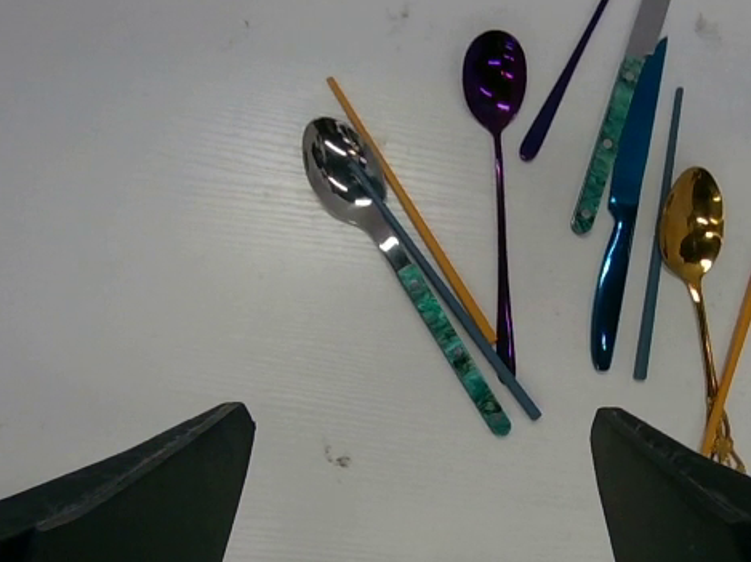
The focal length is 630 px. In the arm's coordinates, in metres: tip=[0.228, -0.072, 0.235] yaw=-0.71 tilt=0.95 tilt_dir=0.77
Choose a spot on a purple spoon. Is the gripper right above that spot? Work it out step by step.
Purple spoon: at (493, 61)
Going straight down, the gripper lands at: (392, 400)
Offset right in the image ≈ 0.056 m
Offset up in the image ≈ 0.194 m
Image right, in the arm's axes = (cos(yaw), sin(yaw)) = (cos(-0.71), sin(-0.71)) = (0.758, -0.652)
Image up, in the arm's axes = (-sin(yaw), cos(yaw)) = (0.652, 0.758)
Move = offset right × image right + offset up × image up = 0.056 × (0.758, -0.652) + 0.194 × (0.652, 0.758) = (0.169, 0.111) m
Target = tip + move = (0.228, -0.072) + (0.169, 0.111) = (0.397, 0.039) m
Distance to move = √(0.169² + 0.111²) = 0.202 m
Lined up (within 0.02 m)? 0.202 ≥ 0.02, so no
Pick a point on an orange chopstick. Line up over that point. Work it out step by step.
Orange chopstick: at (426, 234)
Going straight down, the gripper lands at: (392, 400)
Offset right in the image ≈ 0.019 m
Offset up in the image ≈ 0.098 m
Image right, in the arm's axes = (cos(yaw), sin(yaw)) = (cos(-0.71), sin(-0.71)) = (0.758, -0.652)
Image up, in the arm's axes = (-sin(yaw), cos(yaw)) = (0.652, 0.758)
Move = offset right × image right + offset up × image up = 0.019 × (0.758, -0.652) + 0.098 × (0.652, 0.758) = (0.078, 0.062) m
Target = tip + move = (0.228, -0.072) + (0.078, 0.062) = (0.306, -0.010) m
Distance to move = √(0.078² + 0.062²) = 0.100 m
Lined up before moving (within 0.02 m)? 0.100 ≥ 0.02, so no
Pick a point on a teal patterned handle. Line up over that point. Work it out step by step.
Teal patterned handle: at (598, 176)
Going straight down, the gripper lands at: (392, 400)
Offset right in the image ≈ 0.123 m
Offset up in the image ≈ 0.135 m
Image right, in the arm's axes = (cos(yaw), sin(yaw)) = (cos(-0.71), sin(-0.71)) = (0.758, -0.652)
Image up, in the arm's axes = (-sin(yaw), cos(yaw)) = (0.652, 0.758)
Move = offset right × image right + offset up × image up = 0.123 × (0.758, -0.652) + 0.135 × (0.652, 0.758) = (0.181, 0.022) m
Target = tip + move = (0.228, -0.072) + (0.181, 0.022) = (0.409, -0.050) m
Distance to move = √(0.181² + 0.022²) = 0.182 m
Lined up before moving (within 0.02 m)? 0.182 ≥ 0.02, so no
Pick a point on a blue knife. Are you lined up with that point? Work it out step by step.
Blue knife: at (633, 146)
Going straight down, the gripper lands at: (392, 400)
Offset right in the image ≈ 0.147 m
Offset up in the image ≈ 0.156 m
Image right, in the arm's axes = (cos(yaw), sin(yaw)) = (cos(-0.71), sin(-0.71)) = (0.758, -0.652)
Image up, in the arm's axes = (-sin(yaw), cos(yaw)) = (0.652, 0.758)
Move = offset right × image right + offset up × image up = 0.147 × (0.758, -0.652) + 0.156 × (0.652, 0.758) = (0.213, 0.022) m
Target = tip + move = (0.228, -0.072) + (0.213, 0.022) = (0.441, -0.050) m
Distance to move = √(0.213² + 0.022²) = 0.214 m
Lined up (within 0.02 m)? 0.214 ≥ 0.02, so no
